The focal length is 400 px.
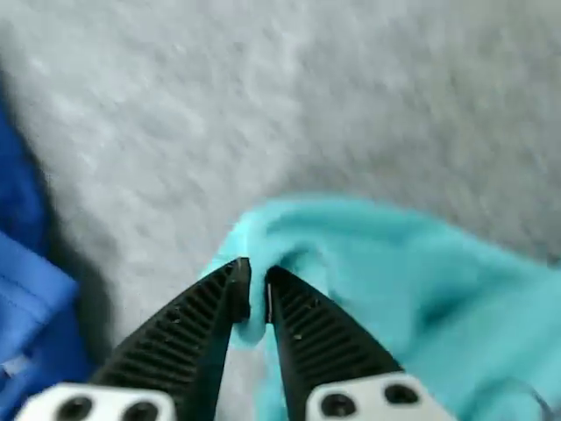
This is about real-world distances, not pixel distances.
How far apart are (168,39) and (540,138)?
14.7 cm

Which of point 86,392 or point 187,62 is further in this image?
point 187,62

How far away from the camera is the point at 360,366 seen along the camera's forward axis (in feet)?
0.274

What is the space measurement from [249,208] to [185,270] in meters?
0.041

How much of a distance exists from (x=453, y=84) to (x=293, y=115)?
0.197 ft

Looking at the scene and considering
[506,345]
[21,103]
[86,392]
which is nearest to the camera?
[86,392]

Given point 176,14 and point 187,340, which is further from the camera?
point 176,14

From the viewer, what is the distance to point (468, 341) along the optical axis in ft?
0.458

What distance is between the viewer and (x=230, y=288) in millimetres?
115

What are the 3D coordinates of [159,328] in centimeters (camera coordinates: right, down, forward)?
(-2.7, 3.0, 9.7)

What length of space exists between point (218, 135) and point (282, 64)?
0.038 meters

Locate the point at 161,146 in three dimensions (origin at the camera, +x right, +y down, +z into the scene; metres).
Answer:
(-0.045, -0.025, 0.168)

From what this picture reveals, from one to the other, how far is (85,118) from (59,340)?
0.091m

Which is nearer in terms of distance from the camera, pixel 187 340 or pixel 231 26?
pixel 187 340

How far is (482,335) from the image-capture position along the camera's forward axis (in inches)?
5.47

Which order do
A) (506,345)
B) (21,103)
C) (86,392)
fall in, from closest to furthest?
1. (86,392)
2. (506,345)
3. (21,103)

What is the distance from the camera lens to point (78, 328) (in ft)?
0.623

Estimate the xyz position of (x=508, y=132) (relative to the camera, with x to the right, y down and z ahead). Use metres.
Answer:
(0.089, -0.027, 0.149)

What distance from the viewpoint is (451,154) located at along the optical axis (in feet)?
0.502

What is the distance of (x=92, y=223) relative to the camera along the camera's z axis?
0.589 feet

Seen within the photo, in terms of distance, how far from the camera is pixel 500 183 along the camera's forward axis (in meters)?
0.154

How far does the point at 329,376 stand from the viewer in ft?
0.269

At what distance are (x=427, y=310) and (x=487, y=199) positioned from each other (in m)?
0.049
